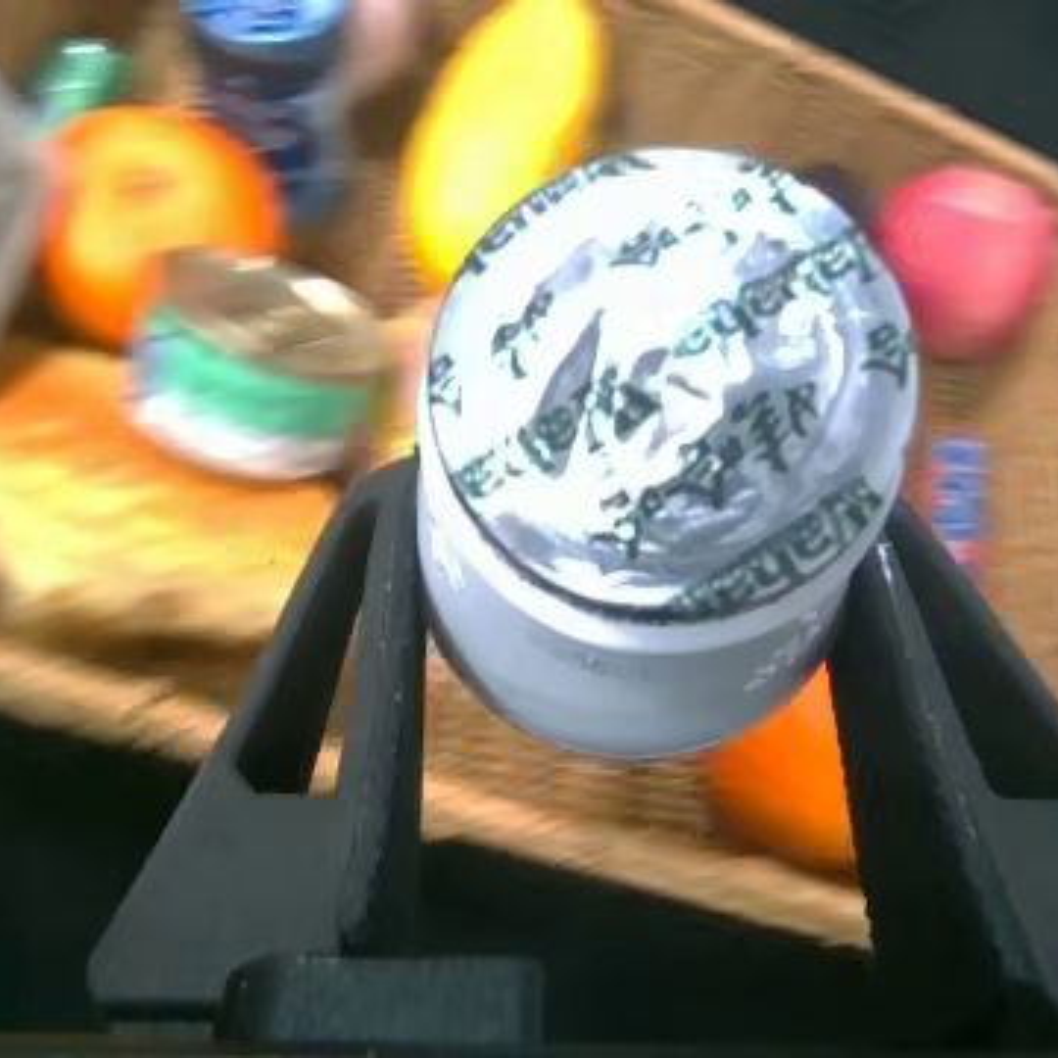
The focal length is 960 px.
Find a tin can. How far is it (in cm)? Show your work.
Position in the image: (283, 98)
Edges: (207, 111), (342, 111)
Apparent span = 342 − 207 = 135 px
Physical span ≈ 4.1 cm
Distance from the camera = focal length × physical span ÷ apparent span = 960 × 4.1 ÷ 135 = 29.2 cm
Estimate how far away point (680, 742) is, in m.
0.098
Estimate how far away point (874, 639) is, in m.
0.096
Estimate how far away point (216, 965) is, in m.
0.066
